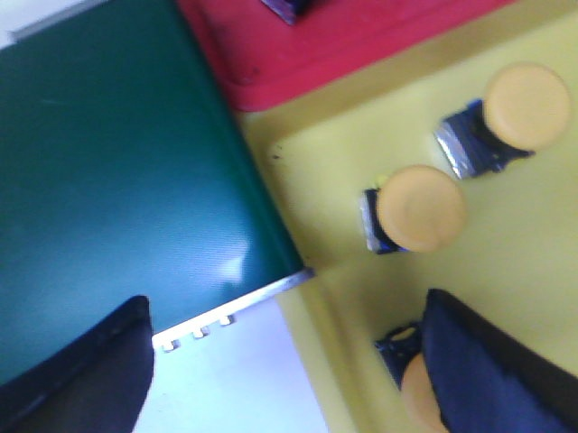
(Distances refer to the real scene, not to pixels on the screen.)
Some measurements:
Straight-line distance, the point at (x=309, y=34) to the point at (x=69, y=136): 0.157 meters.
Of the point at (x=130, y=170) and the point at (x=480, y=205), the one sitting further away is the point at (x=480, y=205).
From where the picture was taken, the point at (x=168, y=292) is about 0.201 meters away.
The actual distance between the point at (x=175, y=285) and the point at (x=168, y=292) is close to 0.004 meters.
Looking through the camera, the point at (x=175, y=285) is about 0.201 meters away.
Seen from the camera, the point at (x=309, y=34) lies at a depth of 0.283 meters.
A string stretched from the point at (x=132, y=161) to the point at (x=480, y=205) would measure 0.199 meters.
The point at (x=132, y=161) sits 0.207 meters from the camera.
